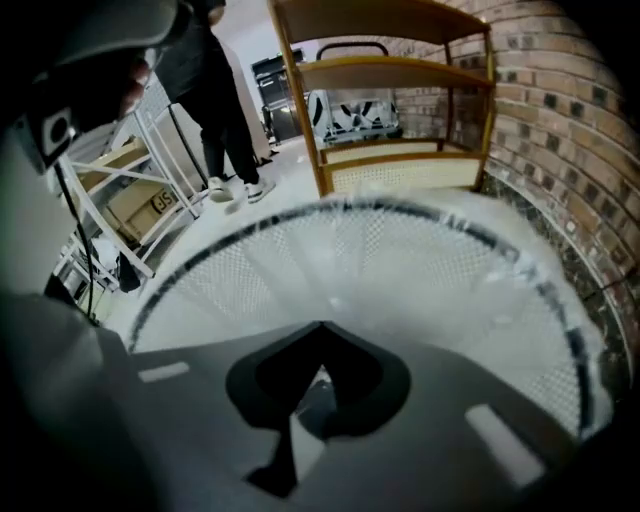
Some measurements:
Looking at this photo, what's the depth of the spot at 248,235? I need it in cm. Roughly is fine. 10
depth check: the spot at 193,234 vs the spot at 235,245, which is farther spot at 193,234
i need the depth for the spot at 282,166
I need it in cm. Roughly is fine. 133
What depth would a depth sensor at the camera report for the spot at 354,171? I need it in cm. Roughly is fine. 41
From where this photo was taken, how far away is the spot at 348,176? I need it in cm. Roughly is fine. 42
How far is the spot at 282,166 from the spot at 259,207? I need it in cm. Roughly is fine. 81
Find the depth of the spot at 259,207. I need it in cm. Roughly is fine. 77
